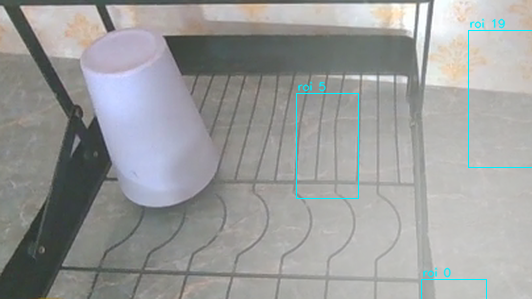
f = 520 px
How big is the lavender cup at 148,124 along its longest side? Roughly 14.6cm
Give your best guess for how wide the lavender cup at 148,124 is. Roughly 7.2cm
